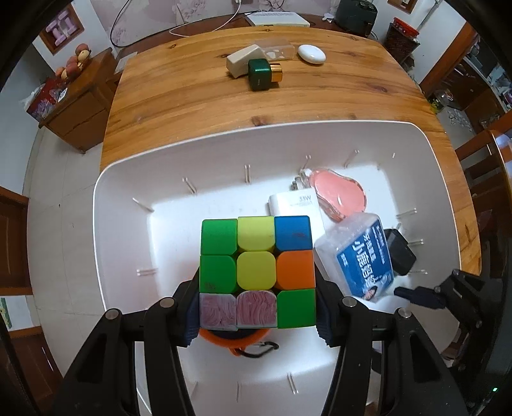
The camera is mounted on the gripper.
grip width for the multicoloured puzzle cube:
5.2 centimetres
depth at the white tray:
18.9 centimetres
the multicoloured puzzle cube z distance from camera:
8.6 centimetres
